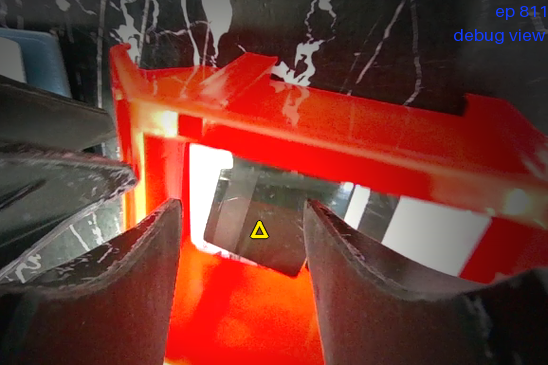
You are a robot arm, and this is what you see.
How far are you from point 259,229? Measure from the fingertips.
The straight-line distance between the gripper tips and point 259,229 is 4.9 cm.

